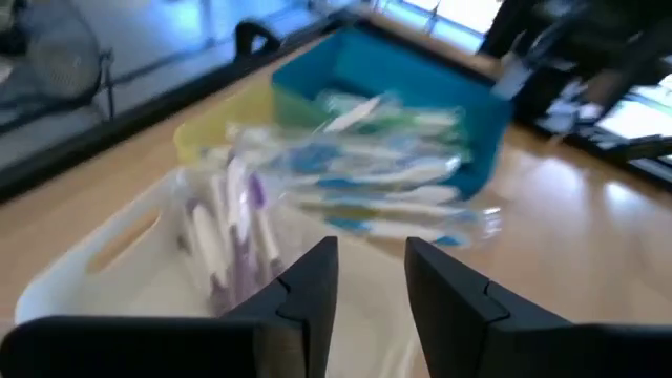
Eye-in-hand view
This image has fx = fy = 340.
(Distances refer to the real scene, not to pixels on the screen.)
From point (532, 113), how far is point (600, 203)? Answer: As the crow flies, point (532, 113) to point (600, 203) is 16.0 cm.
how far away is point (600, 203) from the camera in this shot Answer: In this image, the depth of point (600, 203) is roughly 44.3 cm.
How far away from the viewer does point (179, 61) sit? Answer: Point (179, 61) is at a depth of 199.8 cm.
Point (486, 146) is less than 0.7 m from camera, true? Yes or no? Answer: yes
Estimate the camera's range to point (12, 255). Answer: The distance between the lens and point (12, 255) is 25.8 cm.
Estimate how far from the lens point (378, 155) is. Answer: Point (378, 155) is at a depth of 29.7 cm.
